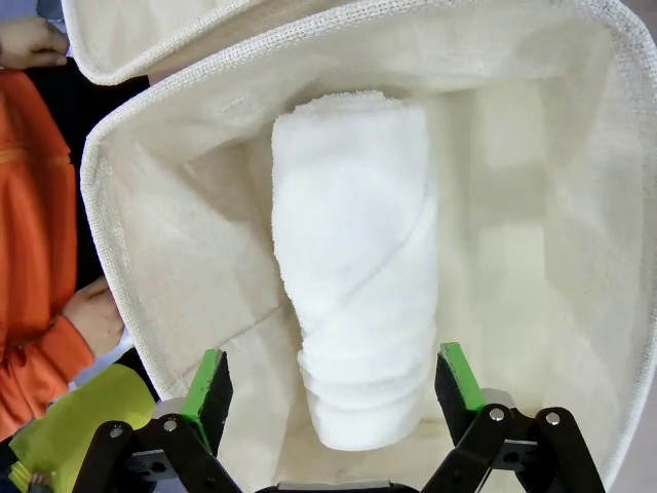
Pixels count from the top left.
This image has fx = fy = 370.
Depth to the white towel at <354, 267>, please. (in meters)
0.167
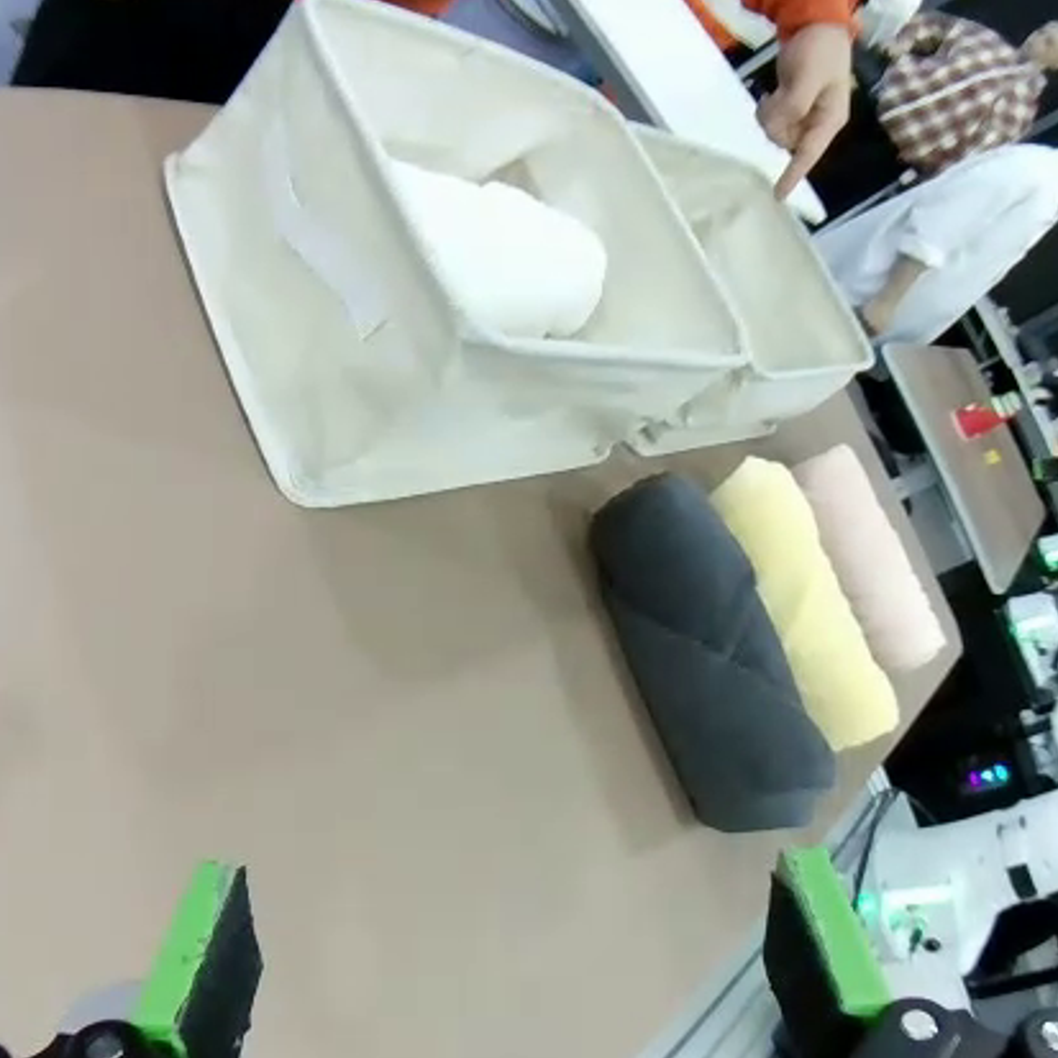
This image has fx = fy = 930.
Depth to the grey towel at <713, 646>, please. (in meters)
0.518
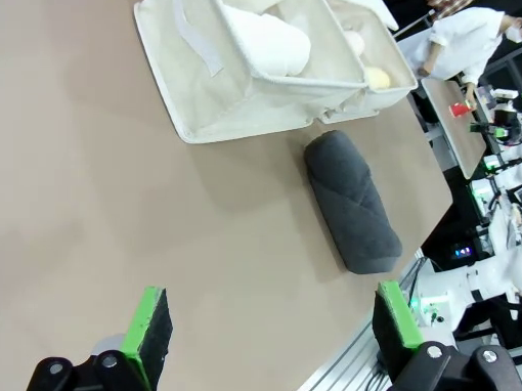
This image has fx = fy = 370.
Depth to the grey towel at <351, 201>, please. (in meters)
0.513
